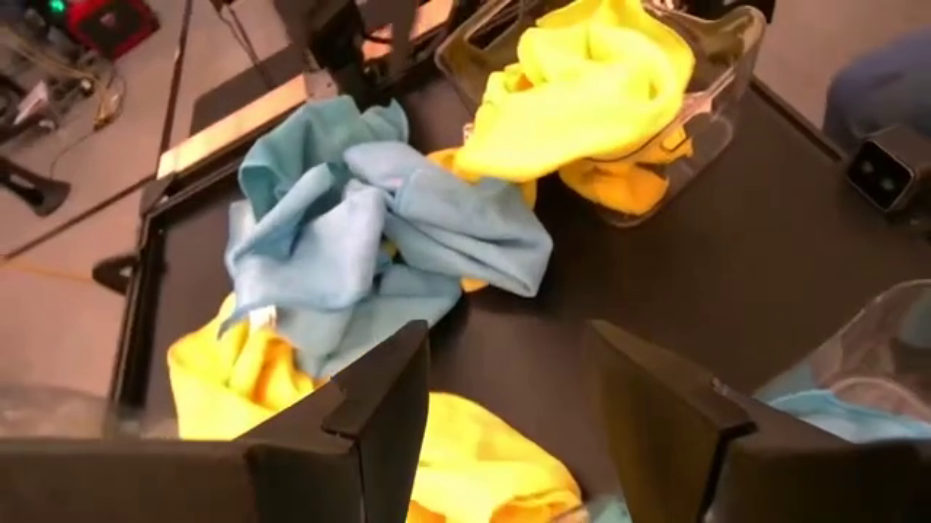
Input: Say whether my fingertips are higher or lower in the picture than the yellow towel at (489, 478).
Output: higher
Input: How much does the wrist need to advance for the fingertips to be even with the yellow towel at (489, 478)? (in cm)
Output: 12.1 centimetres
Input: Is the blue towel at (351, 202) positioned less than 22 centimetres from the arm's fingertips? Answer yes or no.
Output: no
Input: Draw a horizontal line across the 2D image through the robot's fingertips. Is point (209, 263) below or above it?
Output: above
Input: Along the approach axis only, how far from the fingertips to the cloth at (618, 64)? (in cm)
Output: 27.9 centimetres
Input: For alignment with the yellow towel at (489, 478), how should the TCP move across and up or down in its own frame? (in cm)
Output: right 0.1 centimetres / down 15.7 centimetres
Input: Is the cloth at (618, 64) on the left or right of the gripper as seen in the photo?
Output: right
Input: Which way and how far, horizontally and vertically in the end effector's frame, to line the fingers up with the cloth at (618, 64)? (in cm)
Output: right 9.9 centimetres / up 7.7 centimetres
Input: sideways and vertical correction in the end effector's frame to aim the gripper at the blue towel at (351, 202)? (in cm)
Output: left 11.3 centimetres / down 3.1 centimetres
